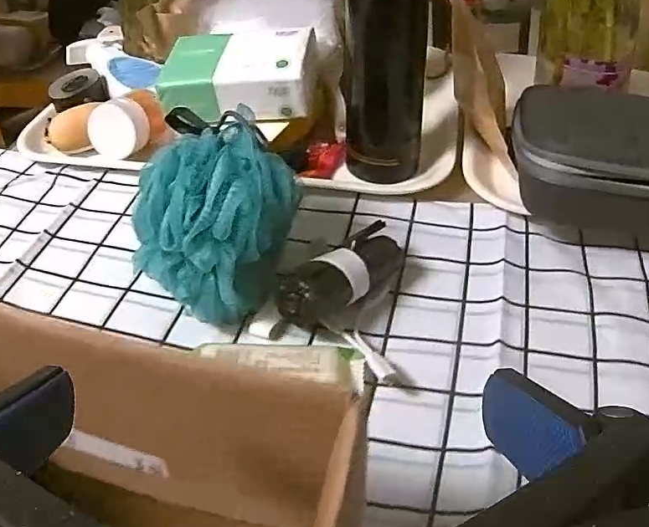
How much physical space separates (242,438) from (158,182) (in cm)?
22.6

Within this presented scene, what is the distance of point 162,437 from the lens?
0.204 metres

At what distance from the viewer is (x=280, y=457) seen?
19.3cm

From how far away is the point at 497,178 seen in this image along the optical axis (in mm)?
523

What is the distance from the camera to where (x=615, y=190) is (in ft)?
1.348

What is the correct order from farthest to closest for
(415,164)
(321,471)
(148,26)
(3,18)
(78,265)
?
(3,18)
(148,26)
(415,164)
(78,265)
(321,471)

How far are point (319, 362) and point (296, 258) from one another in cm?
11.9

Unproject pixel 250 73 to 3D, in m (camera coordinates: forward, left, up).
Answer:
(0.510, 0.061, 0.160)

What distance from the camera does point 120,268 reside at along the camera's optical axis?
0.464 metres

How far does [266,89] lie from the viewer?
515mm

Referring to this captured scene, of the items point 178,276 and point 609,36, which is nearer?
point 178,276

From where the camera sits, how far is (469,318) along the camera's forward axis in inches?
16.29

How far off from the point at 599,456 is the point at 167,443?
6.37 inches

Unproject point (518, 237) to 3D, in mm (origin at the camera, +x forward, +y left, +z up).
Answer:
(474, -151, 18)

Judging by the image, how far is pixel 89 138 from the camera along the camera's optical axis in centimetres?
56.8

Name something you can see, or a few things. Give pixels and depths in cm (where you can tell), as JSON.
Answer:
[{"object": "cardboard box", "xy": [157, 394], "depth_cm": 19.2}, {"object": "pouf", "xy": [215, 209], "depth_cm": 36.4}, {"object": "pale green pack", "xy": [282, 360]}]

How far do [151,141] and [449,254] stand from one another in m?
0.294

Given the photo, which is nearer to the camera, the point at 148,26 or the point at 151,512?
the point at 151,512
